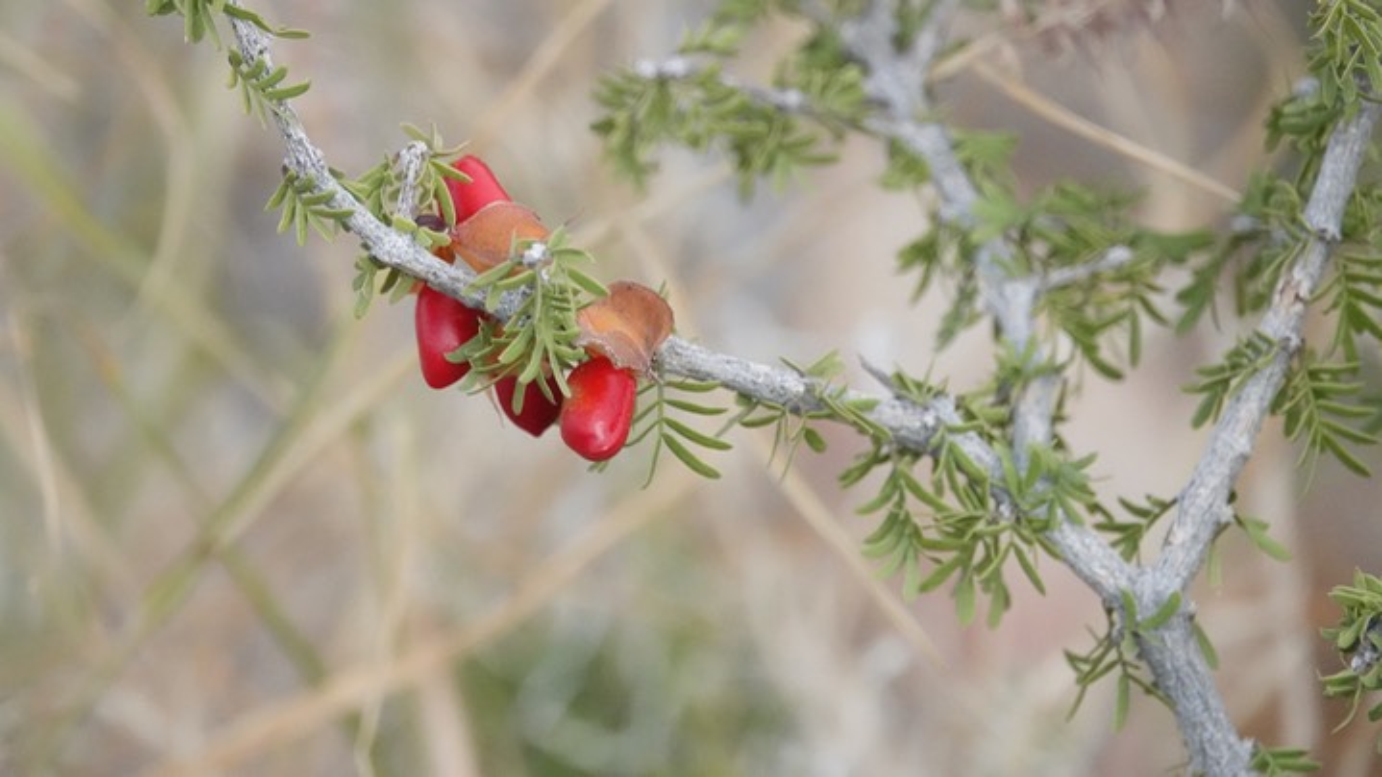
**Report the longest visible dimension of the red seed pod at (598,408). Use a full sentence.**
The object referred to as the red seed pod at (598,408) is roughly 1.1 centimetres long.

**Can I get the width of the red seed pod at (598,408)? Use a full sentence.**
The red seed pod at (598,408) measures 0.7 centimetres across.

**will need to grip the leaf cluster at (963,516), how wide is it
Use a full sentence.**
A gripper closing on the leaf cluster at (963,516) needs an opening of about 2.3 centimetres.

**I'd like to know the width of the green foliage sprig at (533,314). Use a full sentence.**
The green foliage sprig at (533,314) is approximately 1.3 centimetres in width.

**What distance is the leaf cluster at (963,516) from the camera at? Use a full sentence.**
The range from the camera to the leaf cluster at (963,516) is 25.8 centimetres.

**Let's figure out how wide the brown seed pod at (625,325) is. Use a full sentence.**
The width across the brown seed pod at (625,325) works out to 1.0 centimetres.

